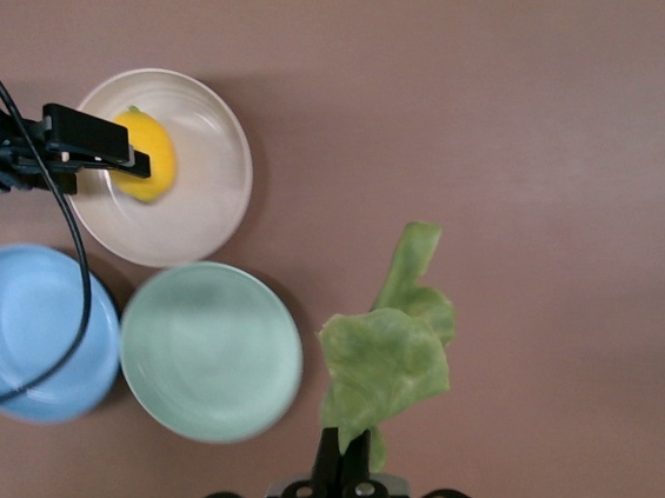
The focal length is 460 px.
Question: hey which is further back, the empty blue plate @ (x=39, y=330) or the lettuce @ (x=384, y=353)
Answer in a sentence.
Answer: Between the empty blue plate @ (x=39, y=330) and the lettuce @ (x=384, y=353), the one lying at greater depth is the empty blue plate.

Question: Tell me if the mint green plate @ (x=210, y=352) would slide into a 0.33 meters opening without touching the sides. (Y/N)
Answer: Y

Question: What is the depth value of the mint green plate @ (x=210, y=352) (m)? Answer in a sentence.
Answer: The mint green plate @ (x=210, y=352) appears at a camera distance of 0.501 meters.

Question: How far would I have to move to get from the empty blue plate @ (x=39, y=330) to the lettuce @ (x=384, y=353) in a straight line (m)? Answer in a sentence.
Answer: The estimated distance from the lettuce @ (x=384, y=353) to the empty blue plate @ (x=39, y=330) is 0.535 meters.

